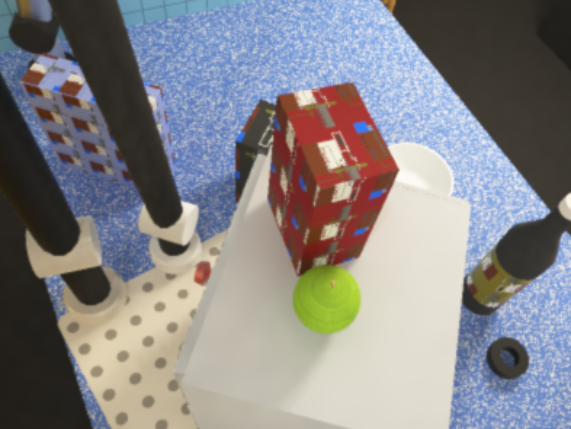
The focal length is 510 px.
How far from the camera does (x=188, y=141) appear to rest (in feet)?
3.176

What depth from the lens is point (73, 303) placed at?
0.764 m

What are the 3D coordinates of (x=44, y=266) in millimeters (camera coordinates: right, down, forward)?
(-276, 61, 628)

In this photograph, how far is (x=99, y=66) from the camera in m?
0.427

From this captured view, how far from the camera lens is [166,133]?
2.760ft

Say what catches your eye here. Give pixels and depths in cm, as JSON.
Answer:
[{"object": "box", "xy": [327, 175], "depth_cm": 36.8}, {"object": "bottle", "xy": [519, 258], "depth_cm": 67.7}]

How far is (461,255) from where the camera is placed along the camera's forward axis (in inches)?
20.43

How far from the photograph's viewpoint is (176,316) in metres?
0.800

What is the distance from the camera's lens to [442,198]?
0.553 metres

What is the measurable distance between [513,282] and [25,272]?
4.232ft

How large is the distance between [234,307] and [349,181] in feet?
0.583

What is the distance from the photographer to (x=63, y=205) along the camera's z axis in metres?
0.575

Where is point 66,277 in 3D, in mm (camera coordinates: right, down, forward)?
(-273, 79, 679)
